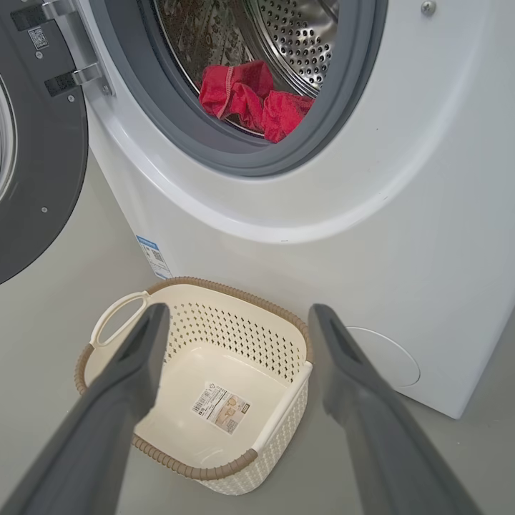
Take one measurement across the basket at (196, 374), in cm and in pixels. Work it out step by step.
Actual size ≈ 22.4 cm
Opposite edges: (154, 459), (238, 290)
Size in the image = sqrt((238 - 154)^2 + (459 - 290)^2) = 189 px
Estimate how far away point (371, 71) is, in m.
0.251
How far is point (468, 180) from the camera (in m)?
0.234
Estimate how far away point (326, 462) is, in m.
0.415
